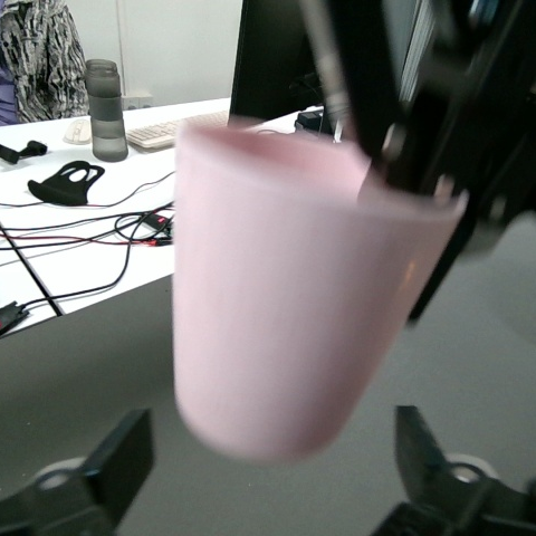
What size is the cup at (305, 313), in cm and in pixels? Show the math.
Real size: about 13.9 cm
Opposite edges: (289, 459), (325, 139)
Size in pixels = sqrt((325 - 289)^2 + (459 - 139)^2) = 322 px
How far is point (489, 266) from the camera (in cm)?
93.9
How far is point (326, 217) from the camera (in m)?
0.125
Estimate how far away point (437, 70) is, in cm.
13.0
